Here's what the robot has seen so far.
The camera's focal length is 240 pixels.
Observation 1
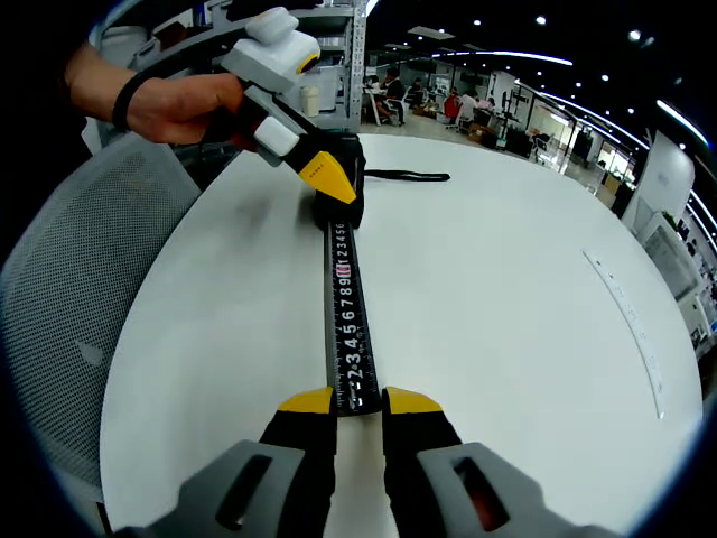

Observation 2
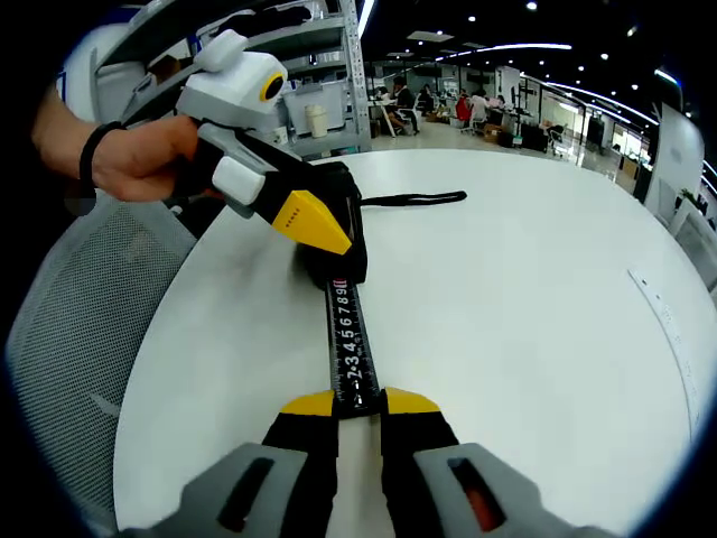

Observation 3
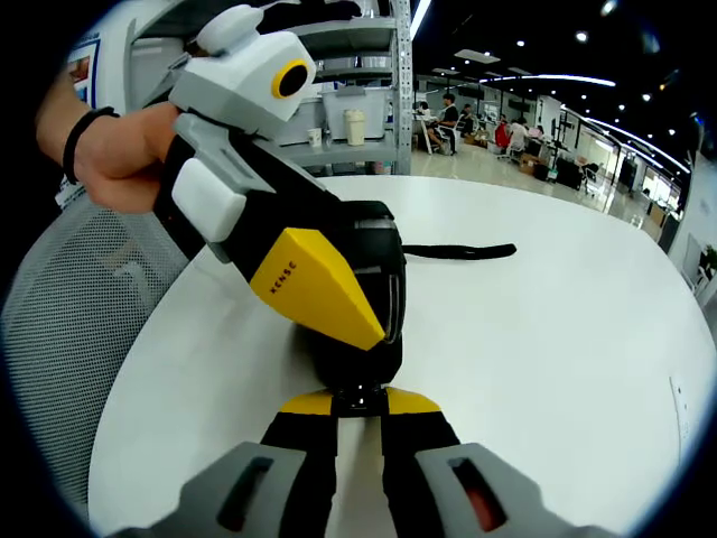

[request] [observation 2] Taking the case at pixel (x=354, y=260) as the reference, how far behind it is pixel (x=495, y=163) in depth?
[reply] 0.231 meters
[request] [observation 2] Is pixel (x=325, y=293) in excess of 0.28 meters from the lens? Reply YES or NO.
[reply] NO
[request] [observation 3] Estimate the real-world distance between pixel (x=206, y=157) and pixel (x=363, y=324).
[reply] 0.084 meters
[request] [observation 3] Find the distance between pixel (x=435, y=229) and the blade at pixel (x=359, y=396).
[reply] 0.215 meters
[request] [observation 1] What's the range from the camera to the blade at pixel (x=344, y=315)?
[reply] 0.149 meters
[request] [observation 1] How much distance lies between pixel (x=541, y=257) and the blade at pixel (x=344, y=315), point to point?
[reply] 0.251 meters
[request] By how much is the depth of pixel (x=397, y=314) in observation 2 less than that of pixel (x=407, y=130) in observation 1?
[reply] 3.450 meters
